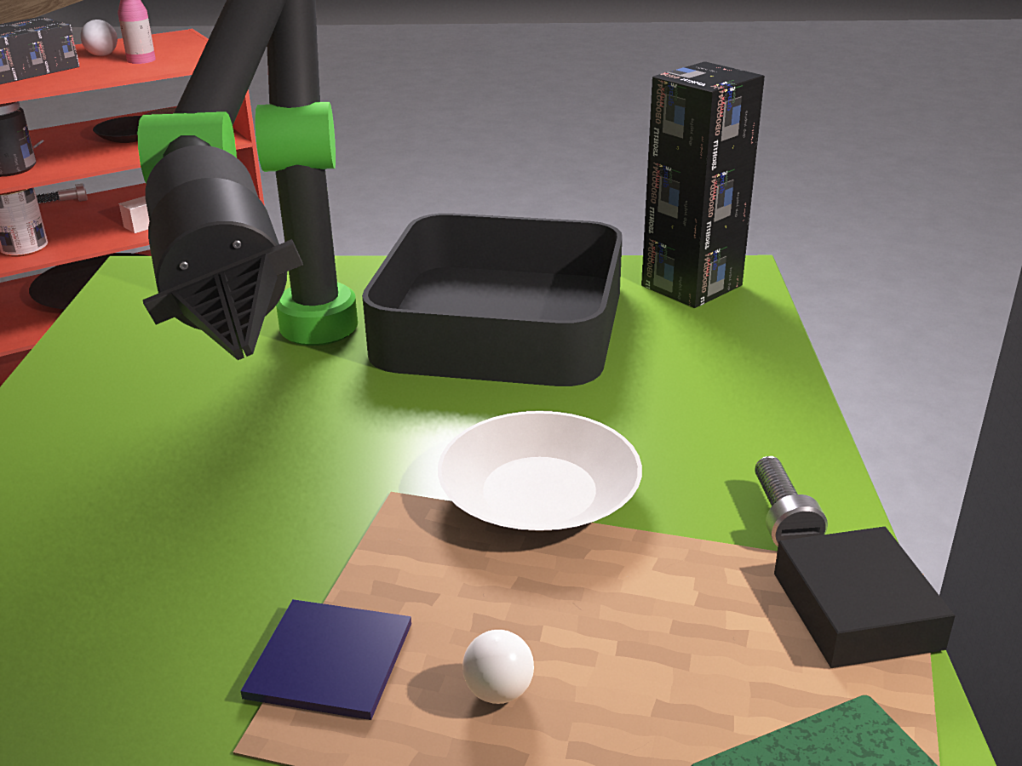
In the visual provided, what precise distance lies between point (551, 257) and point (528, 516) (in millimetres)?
406

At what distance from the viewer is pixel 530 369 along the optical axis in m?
0.918

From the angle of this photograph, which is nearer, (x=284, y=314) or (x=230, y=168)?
(x=230, y=168)

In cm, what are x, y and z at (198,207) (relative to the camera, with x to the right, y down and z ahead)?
(-19.1, -10.7, 66.0)

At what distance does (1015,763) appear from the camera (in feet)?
3.841

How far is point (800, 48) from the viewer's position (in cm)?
438.8

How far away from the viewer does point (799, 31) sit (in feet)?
15.213

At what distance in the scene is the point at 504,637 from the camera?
0.606 meters

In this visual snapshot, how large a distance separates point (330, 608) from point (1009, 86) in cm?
392.4

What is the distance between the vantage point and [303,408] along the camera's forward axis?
2.944 feet

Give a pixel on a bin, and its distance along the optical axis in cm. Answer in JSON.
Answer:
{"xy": [496, 284], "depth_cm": 108.7}

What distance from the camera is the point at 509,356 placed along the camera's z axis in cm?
91.4

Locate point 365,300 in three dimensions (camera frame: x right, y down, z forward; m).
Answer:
(-0.125, -0.072, 0.931)

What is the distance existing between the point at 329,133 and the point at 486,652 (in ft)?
1.590

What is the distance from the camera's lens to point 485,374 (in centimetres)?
92.8

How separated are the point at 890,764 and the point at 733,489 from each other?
0.286 metres

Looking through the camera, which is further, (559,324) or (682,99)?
(682,99)

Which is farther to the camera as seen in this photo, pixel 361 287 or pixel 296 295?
pixel 361 287
